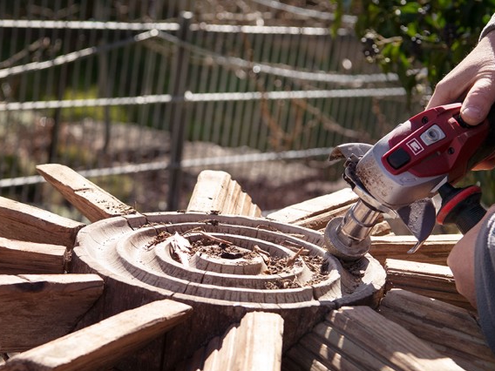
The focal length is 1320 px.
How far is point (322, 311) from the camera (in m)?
1.36
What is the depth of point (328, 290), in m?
1.41
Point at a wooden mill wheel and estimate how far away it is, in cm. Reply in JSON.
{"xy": [166, 332], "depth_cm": 133.6}
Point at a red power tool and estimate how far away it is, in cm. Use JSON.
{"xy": [421, 173], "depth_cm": 138.9}
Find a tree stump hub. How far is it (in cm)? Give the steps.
Location: (220, 273)
Opposite edges: (74, 259), (383, 286)
Apparent size = √((383 − 74)² + (286 − 259)²) = 310 px
True size ≈ 33.6 cm
Depth = focal length × true size / apparent size = 1320 × 33.6 / 310 = 143.1 cm
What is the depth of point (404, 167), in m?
1.39
